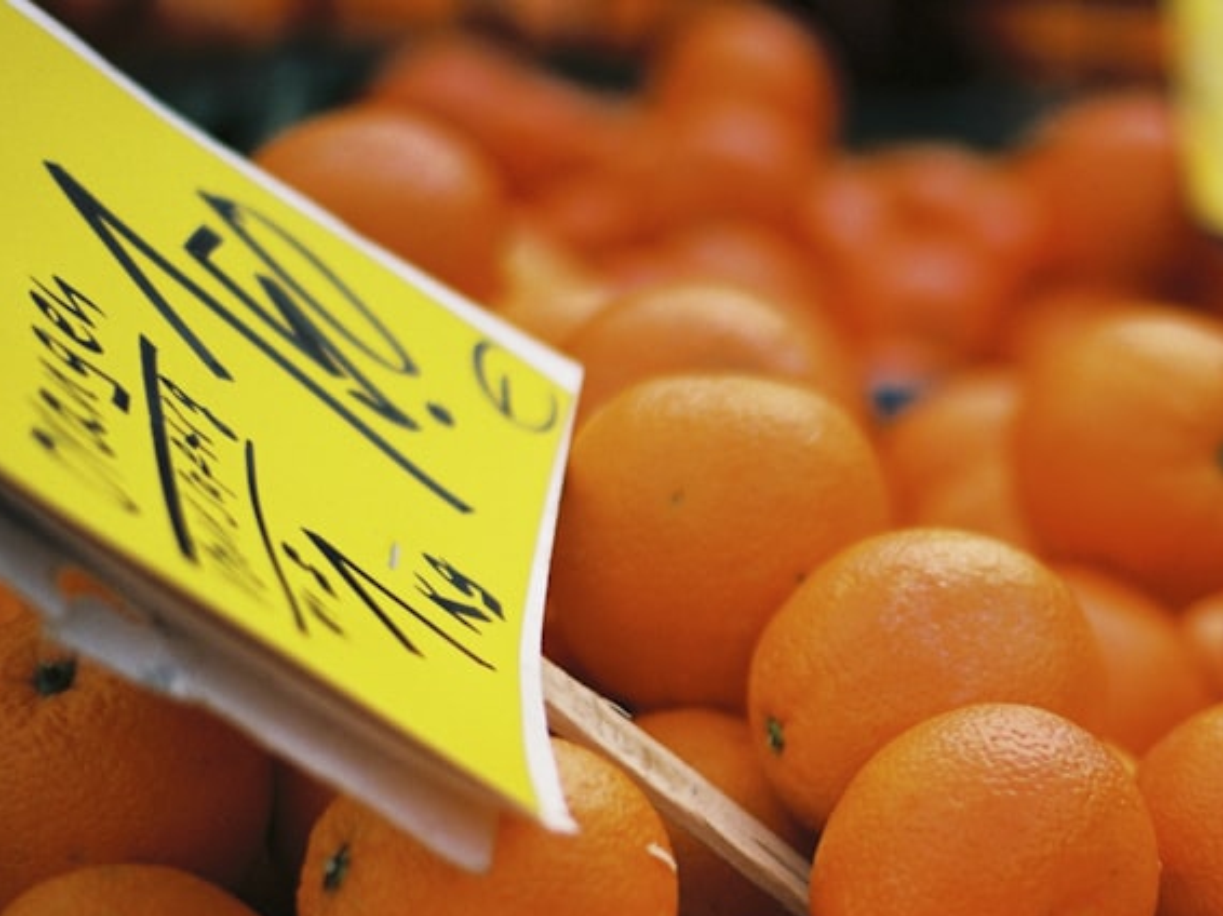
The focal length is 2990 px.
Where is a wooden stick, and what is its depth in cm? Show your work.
Position in the image: (679, 789)
Opposite edges: (541, 675), (809, 897)
Span in the image = √((809 - 541)² + (897 - 675)²) = 348 px
True span ≈ 7.8 cm
Distance = focal length · true span / span in the image = 2990 · 7.8 / 348 = 67.0 cm
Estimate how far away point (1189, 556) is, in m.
0.81
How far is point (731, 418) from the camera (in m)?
0.71
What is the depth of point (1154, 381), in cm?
79.5
